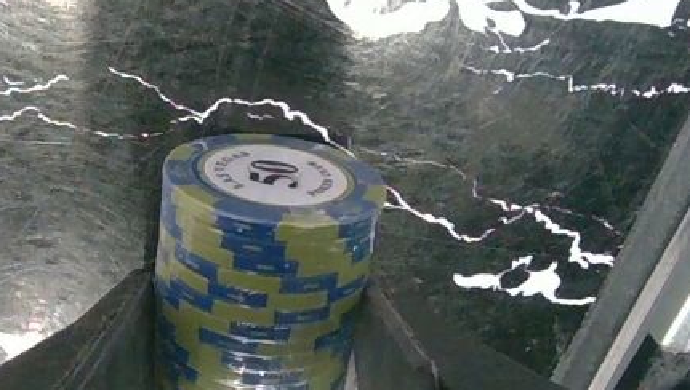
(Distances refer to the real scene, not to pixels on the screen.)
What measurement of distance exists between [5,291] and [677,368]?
174 millimetres

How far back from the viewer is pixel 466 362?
9.2cm

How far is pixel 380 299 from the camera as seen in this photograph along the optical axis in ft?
0.394

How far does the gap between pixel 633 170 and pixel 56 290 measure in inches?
5.16

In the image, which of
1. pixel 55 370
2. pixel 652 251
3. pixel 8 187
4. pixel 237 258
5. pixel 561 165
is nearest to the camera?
pixel 55 370

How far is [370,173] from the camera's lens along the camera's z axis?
133mm

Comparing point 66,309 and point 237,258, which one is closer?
point 237,258

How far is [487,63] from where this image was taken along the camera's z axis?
14.4 cm

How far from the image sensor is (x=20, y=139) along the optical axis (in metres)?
0.133

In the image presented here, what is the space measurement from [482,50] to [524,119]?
0.019 m

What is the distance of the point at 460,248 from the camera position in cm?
16.3

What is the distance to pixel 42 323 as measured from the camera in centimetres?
15.3

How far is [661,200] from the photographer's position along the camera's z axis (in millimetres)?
180

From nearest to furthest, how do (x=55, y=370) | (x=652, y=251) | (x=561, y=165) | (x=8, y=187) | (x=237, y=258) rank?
(x=55, y=370), (x=237, y=258), (x=8, y=187), (x=561, y=165), (x=652, y=251)

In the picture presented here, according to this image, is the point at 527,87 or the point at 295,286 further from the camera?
the point at 527,87

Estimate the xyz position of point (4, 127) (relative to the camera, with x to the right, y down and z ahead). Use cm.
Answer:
(-6.8, -1.4, 13.1)

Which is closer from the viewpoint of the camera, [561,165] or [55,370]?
[55,370]

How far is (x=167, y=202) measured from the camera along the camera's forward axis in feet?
0.387

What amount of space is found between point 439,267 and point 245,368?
6.2 cm

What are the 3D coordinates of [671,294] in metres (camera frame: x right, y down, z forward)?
(0.085, 0.026, 0.191)

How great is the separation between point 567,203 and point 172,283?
0.302ft

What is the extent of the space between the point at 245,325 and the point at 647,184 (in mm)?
100

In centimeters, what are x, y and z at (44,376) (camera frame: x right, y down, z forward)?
(-3.7, 2.3, 8.2)
